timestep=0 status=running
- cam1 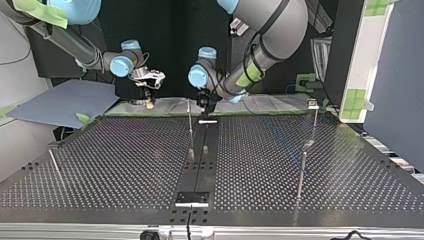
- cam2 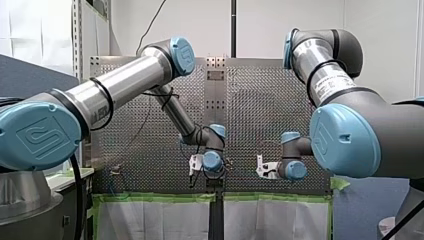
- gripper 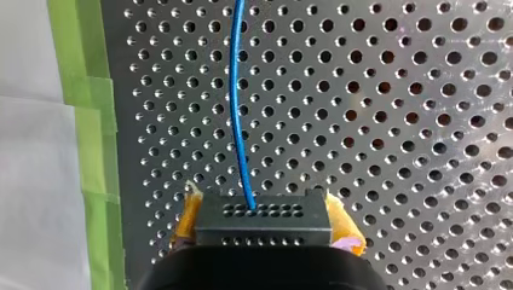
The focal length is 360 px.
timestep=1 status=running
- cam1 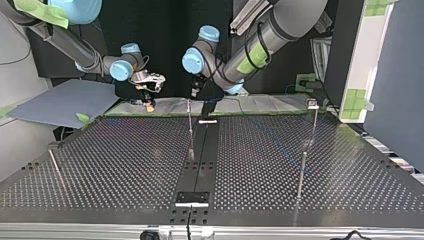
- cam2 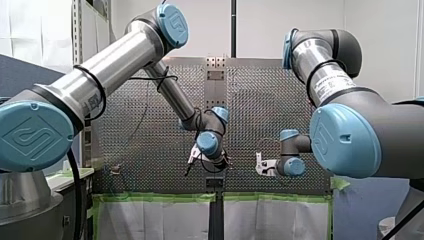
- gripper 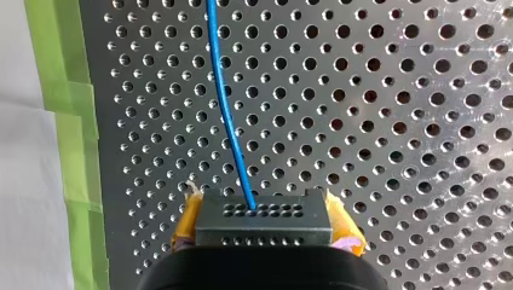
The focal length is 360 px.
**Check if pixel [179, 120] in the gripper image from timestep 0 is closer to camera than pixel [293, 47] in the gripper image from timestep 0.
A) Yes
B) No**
B

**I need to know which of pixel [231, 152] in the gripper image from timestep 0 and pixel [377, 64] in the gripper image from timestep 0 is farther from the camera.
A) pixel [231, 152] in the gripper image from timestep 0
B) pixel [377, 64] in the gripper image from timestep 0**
A

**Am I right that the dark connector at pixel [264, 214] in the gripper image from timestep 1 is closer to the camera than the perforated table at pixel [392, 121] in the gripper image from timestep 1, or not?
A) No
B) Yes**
B

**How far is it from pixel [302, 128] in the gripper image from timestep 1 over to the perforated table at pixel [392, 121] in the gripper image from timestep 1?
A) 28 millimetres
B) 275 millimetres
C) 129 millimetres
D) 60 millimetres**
D

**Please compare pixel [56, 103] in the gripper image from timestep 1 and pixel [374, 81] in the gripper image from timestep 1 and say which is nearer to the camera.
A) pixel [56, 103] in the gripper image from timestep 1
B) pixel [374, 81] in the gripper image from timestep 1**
B

